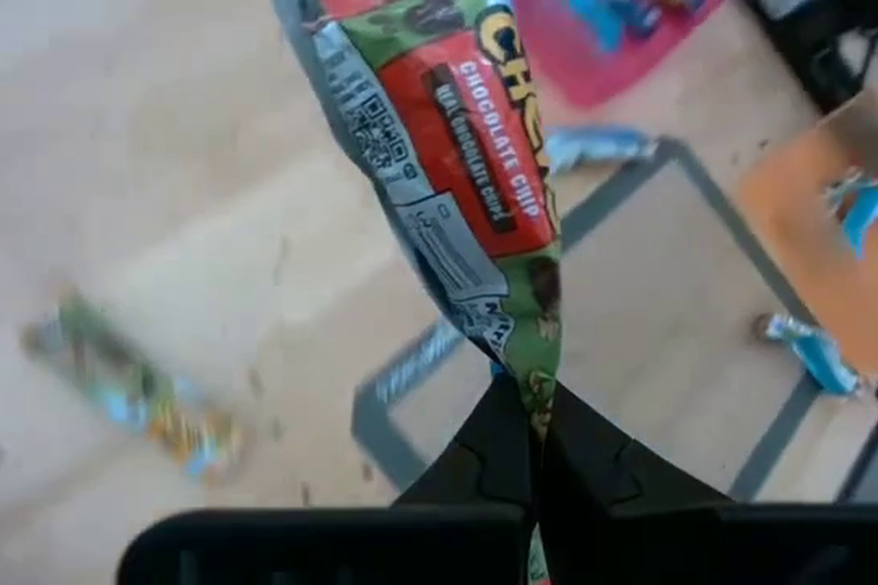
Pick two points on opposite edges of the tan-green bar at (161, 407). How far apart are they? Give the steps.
Actual span ~ 13.4 cm
Edge pixels: (43, 317), (235, 464)
Span in pixels = sqrt((235 - 43)**2 + (464 - 317)**2) = 242 px
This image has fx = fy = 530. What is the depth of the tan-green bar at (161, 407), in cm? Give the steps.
Depth = focal length * actual span / span in pixels = 530 * 13.4 / 242 = 29.3 cm
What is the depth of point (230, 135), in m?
0.353
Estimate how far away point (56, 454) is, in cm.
28.0
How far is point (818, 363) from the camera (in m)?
0.500
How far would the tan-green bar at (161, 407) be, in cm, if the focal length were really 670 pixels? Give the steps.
Depth = focal length * actual span / span in pixels = 670 * 13.4 / 242 = 37.1 cm
